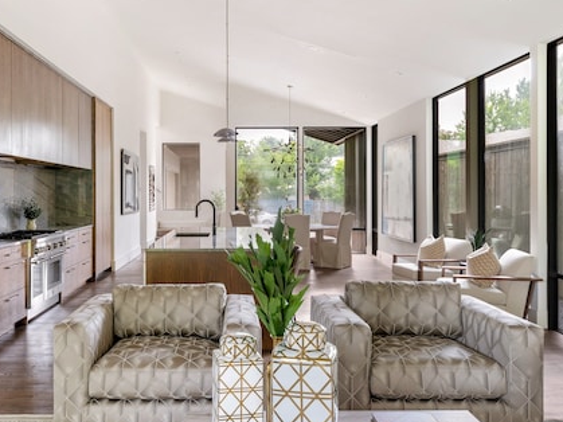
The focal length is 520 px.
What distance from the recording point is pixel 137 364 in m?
2.39

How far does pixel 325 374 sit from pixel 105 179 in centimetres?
651

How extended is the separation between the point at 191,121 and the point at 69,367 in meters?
10.4

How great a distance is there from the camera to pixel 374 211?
11.2 metres

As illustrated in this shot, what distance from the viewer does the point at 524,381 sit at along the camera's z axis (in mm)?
2559

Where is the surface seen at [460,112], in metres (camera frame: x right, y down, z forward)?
(2.33, -1.30, 7.07)

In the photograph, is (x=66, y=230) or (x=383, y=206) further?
(x=383, y=206)

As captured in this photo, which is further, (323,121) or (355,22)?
(323,121)

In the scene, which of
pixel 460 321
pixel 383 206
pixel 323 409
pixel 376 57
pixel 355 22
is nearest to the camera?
pixel 323 409

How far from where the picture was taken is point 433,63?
6287 mm

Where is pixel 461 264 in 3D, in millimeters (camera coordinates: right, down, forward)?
(1975, 582, 6031)

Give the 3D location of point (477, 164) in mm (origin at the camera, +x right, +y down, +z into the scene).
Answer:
(2318, -560, 6464)

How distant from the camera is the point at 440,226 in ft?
25.9

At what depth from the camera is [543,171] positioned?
4.99 metres

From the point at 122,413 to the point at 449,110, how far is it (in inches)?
251

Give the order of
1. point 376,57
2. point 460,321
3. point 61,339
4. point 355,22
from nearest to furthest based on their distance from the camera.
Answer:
1. point 61,339
2. point 460,321
3. point 355,22
4. point 376,57

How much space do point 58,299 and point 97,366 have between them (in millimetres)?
3698

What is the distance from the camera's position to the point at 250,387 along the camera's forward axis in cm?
172

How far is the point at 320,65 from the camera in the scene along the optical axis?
24.9 feet

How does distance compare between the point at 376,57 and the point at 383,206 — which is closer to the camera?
the point at 376,57

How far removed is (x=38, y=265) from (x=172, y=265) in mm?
1697

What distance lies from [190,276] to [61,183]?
144 inches

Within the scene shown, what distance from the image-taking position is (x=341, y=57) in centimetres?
693
